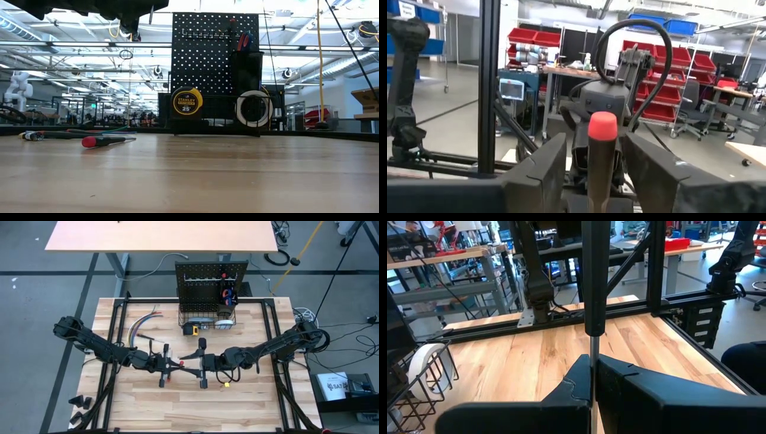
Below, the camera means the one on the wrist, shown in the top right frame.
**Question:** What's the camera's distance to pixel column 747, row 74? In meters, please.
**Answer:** 4.068

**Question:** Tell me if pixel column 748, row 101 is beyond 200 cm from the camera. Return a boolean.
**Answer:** True

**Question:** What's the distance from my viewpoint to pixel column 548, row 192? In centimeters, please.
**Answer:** 6.7

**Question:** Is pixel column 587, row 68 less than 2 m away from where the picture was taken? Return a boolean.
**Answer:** False

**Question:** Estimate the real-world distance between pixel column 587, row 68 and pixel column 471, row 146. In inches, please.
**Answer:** 63.6

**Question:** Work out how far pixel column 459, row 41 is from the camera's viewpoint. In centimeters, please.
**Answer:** 488.9

